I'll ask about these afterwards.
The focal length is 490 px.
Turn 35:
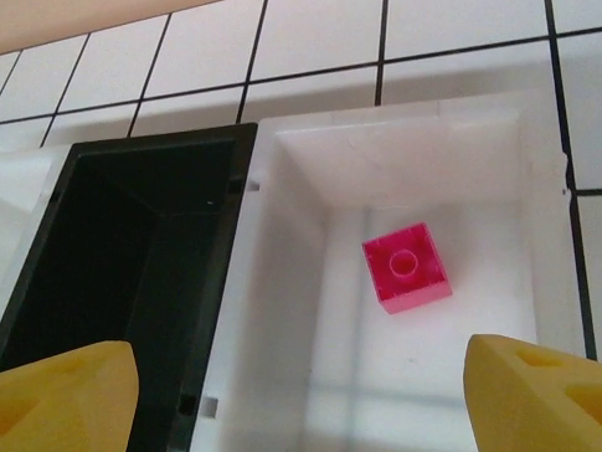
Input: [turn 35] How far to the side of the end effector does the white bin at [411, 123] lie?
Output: 1.9 in to the right, more or less.
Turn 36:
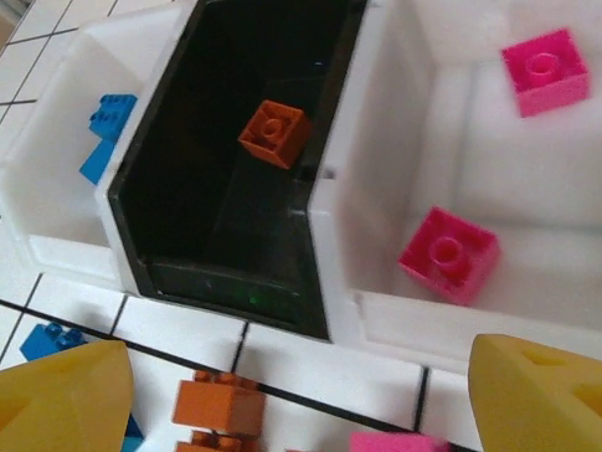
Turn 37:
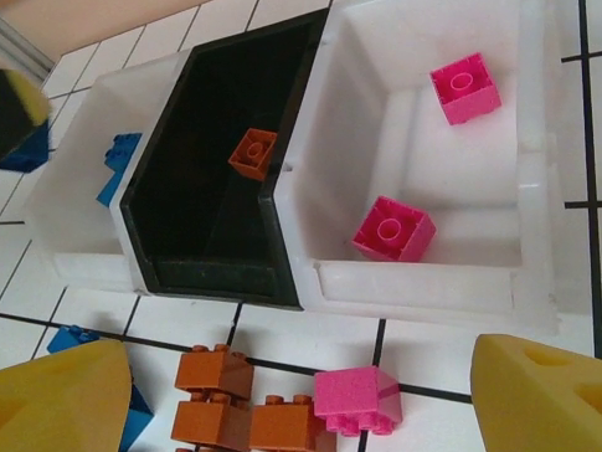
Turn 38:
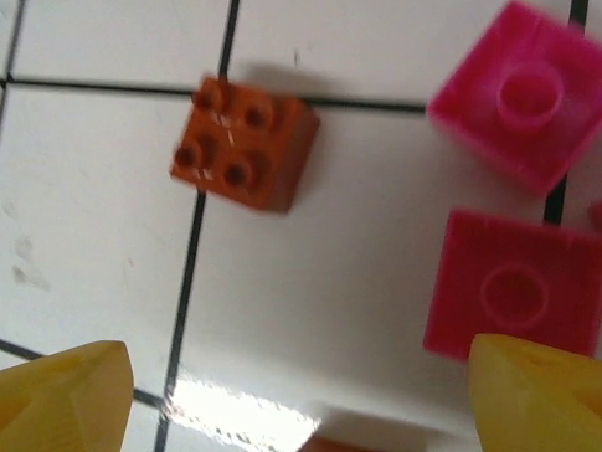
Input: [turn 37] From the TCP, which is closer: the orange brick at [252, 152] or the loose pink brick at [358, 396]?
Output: Closest is the loose pink brick.
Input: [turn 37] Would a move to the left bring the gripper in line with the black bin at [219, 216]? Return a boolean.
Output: true
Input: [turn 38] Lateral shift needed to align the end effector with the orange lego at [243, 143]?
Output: It comes to 0.5 in to the left.
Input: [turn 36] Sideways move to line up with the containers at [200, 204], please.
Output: Just about 2.2 in to the left.
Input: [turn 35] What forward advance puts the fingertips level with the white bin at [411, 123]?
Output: 4.7 in or so.
